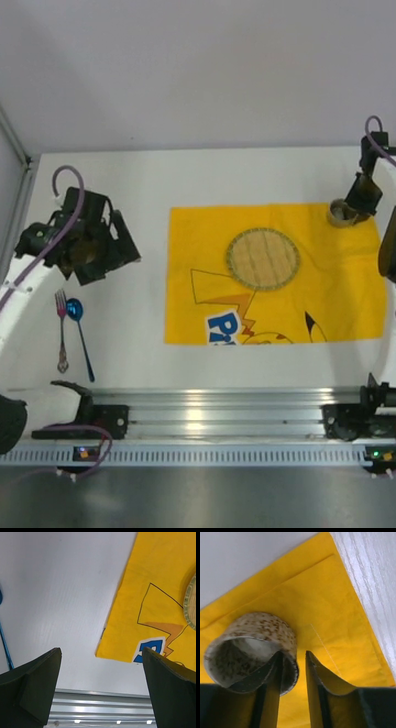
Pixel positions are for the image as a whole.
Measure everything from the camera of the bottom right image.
**If you want to line up with the cup at <252, 634>, is it a left or a right move?**
Left

**Exercise: find the lateral displacement from the fingertips to the yellow cloth at <322, 597>.**
2.3 cm right

**Report the distance the yellow cloth at <322, 597> lies ahead of the fingertips along the gripper's heading.**
2.1 cm

